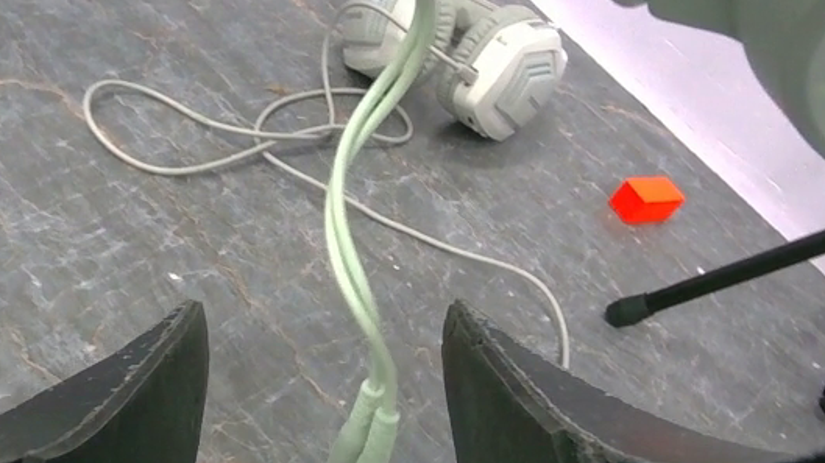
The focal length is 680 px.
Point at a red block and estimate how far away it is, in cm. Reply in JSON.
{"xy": [649, 198], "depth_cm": 51.1}
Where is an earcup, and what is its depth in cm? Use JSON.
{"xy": [512, 14], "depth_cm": 46.8}
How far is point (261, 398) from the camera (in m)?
0.31
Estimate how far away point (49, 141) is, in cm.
37.7
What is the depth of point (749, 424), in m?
0.41
